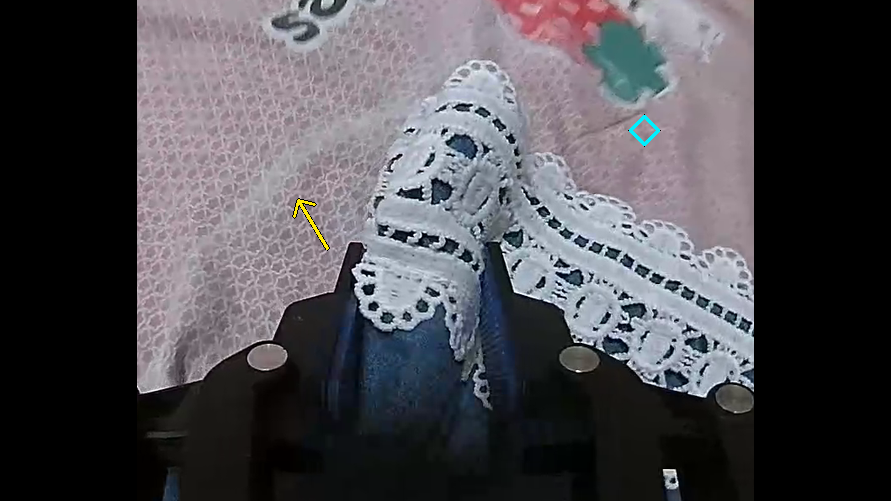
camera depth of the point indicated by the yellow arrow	0.141 m.
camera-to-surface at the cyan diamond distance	0.187 m.
